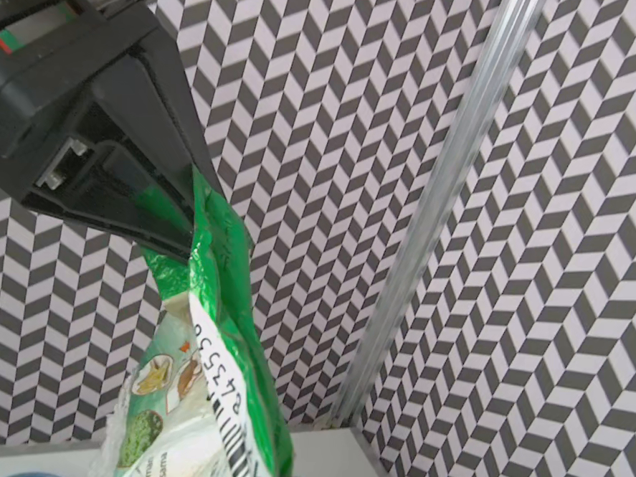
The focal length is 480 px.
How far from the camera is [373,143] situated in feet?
1.998

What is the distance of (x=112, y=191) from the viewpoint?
0.545ft

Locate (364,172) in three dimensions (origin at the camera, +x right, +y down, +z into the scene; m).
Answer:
(0.052, -0.078, 0.623)

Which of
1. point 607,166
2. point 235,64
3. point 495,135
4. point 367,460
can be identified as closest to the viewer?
point 235,64

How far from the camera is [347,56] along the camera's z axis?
532 millimetres

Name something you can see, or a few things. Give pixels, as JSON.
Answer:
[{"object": "green-white bag", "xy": [223, 262]}]

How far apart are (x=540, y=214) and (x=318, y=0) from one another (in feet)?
1.057

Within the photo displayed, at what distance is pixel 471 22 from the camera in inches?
23.34

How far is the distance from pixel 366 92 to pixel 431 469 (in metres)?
0.466

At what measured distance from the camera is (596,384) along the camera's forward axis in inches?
21.01

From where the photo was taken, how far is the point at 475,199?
645 mm

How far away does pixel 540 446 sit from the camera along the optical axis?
0.573 m

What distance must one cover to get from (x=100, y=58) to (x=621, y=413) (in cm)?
55.0

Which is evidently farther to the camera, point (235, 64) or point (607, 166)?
point (607, 166)

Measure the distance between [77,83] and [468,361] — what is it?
0.611 m

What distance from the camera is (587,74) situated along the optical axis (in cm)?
55.1

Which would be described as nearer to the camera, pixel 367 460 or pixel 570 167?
pixel 570 167

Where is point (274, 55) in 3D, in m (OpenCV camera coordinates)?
(-0.047, -0.176, 0.488)
